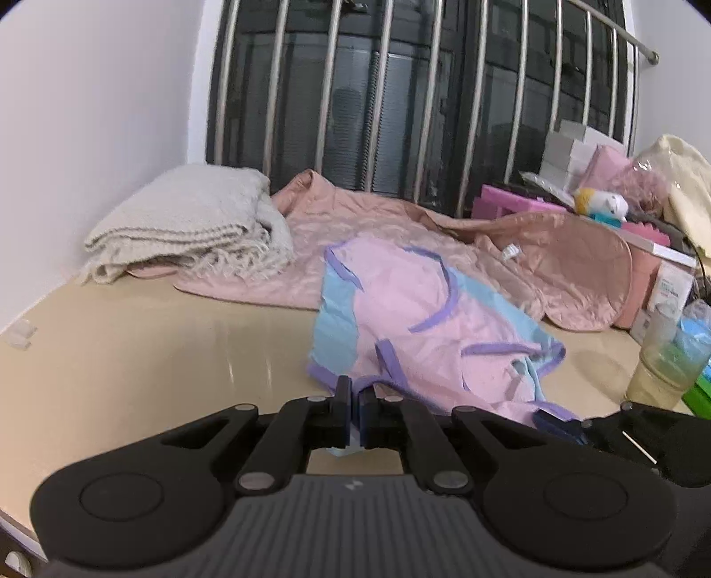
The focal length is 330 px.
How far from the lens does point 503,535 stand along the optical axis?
0.135ft

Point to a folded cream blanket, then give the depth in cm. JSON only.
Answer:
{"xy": [190, 227], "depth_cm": 41.6}

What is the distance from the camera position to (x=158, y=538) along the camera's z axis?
1.48 inches

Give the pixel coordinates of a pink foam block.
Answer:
[520,205]

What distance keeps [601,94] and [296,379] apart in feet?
4.056

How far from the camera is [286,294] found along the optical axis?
394 millimetres

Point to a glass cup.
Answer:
(661, 355)

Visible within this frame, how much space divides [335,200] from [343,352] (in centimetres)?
59.0

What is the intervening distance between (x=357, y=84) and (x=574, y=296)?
28.56 inches

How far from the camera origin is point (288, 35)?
0.664 metres

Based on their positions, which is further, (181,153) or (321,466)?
(181,153)

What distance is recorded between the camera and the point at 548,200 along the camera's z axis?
677 mm

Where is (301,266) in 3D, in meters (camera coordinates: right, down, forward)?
(-0.075, -0.051, 0.469)

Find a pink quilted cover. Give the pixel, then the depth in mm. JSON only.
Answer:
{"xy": [377, 222], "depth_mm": 765}

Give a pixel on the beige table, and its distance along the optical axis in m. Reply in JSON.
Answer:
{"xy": [133, 355], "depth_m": 0.265}

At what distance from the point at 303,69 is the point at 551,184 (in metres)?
0.712

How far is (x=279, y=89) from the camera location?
72.1 centimetres

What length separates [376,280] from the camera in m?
0.458

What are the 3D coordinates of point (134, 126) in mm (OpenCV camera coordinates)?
(-458, -366, 508)

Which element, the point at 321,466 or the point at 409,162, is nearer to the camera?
the point at 321,466

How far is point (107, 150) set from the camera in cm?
43.6

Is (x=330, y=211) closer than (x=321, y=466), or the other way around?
(x=321, y=466)

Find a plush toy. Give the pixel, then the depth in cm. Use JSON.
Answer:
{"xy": [600, 202], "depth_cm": 47.3}
